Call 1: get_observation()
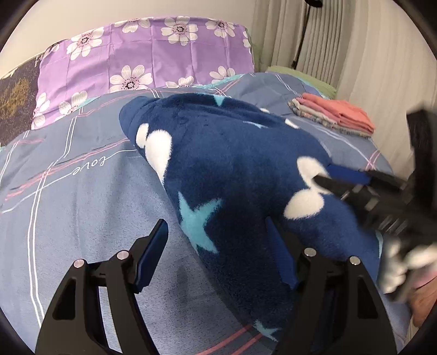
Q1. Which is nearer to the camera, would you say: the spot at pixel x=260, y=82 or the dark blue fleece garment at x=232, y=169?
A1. dark blue fleece garment at x=232, y=169

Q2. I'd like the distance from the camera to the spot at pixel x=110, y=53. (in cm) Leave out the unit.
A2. 57.4

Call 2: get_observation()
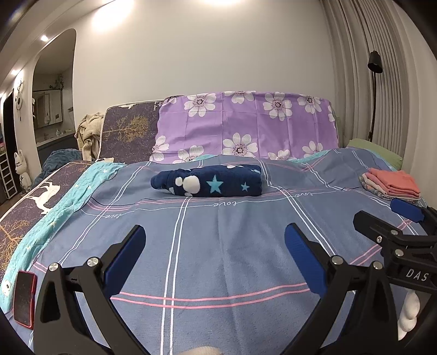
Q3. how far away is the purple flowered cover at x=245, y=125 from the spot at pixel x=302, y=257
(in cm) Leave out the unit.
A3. 113.3

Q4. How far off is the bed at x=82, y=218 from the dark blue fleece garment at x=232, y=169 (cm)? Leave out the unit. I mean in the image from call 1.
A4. 17.8

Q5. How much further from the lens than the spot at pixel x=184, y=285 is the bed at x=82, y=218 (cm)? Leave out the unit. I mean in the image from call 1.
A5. 2.8

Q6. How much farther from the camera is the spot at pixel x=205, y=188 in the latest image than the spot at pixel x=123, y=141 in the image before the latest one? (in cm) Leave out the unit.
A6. 26.3

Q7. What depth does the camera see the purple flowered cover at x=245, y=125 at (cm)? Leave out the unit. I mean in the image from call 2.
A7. 112.9

